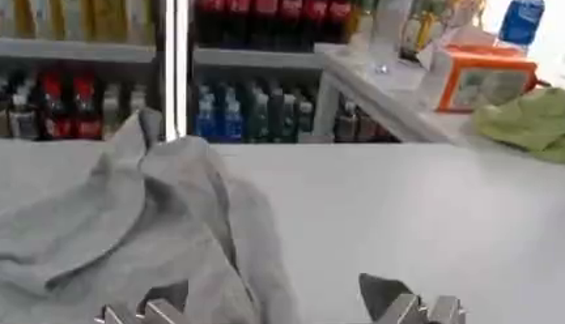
[request] The spot at 264,46 farther than the shirt at 105,231 by?
[reply] 900 mm
[request] The spot at 264,153 farther than the spot at 199,244 by?
[reply] 157 mm
[request] The spot at 374,178 farther than the spot at 471,246 by?
[reply] 90 mm
[request] Let me know whether the spot at 217,161 is farther from the camera than 250 mm. Return a boolean.
[reply] True
[request] How far away from the viewer does the spot at 398,126 sit?
[reply] 747 mm
[request] Find the distance between the shirt at 105,231 and the spot at 264,153.
[reply] 203 mm
